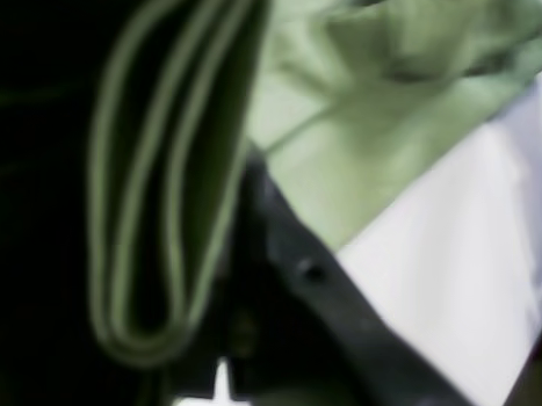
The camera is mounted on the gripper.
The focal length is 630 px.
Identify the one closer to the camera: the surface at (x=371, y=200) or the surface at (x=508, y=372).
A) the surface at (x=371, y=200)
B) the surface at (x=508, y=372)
A
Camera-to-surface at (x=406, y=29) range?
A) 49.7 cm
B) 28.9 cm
B
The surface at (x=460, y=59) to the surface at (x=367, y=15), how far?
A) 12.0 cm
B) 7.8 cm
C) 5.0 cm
B
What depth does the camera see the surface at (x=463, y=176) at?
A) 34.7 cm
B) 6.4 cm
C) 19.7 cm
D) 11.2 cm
A
